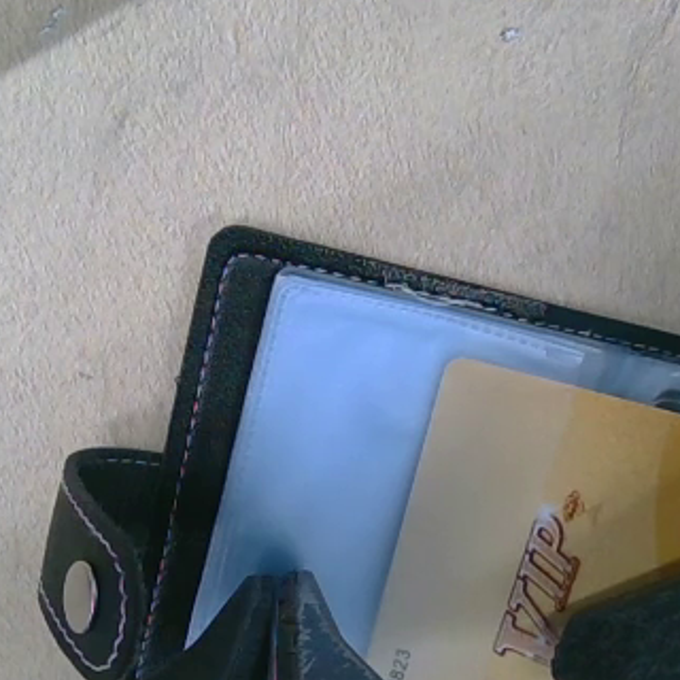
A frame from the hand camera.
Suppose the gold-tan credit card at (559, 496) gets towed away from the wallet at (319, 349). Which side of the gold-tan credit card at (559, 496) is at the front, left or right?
right

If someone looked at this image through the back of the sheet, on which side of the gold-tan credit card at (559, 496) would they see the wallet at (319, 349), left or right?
right

